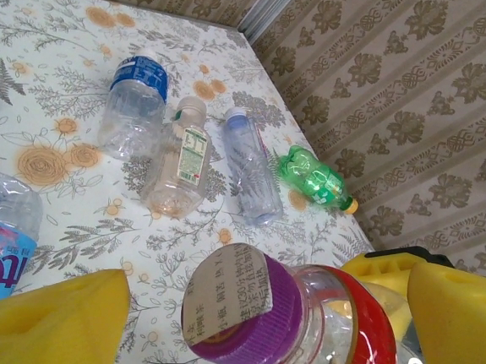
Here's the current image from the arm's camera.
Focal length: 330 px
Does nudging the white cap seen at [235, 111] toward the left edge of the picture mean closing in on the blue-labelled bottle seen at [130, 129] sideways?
Yes.

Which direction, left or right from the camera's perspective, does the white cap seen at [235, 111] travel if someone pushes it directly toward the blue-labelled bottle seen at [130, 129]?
Left.

